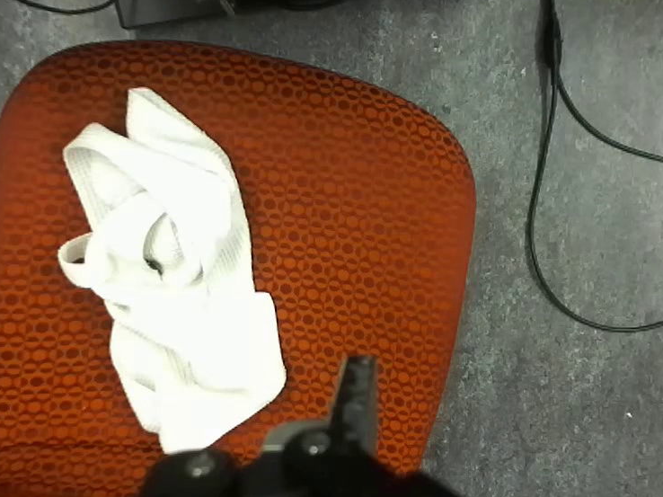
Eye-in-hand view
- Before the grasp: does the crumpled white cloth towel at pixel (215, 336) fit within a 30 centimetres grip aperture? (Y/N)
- Y.
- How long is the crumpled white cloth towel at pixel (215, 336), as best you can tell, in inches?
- 12.8 inches.
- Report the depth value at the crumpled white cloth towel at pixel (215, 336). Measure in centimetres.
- 69.0 centimetres.
